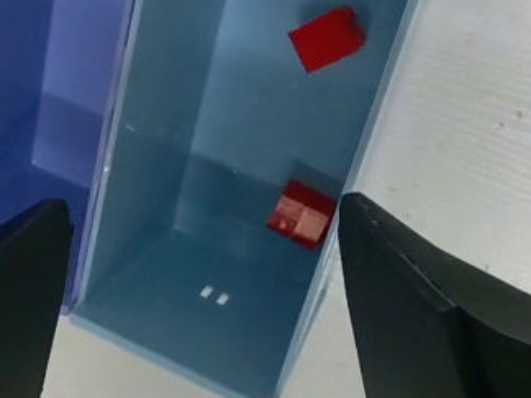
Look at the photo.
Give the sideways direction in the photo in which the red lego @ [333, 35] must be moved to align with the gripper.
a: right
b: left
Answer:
b
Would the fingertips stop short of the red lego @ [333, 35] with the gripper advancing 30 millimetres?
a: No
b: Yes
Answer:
b
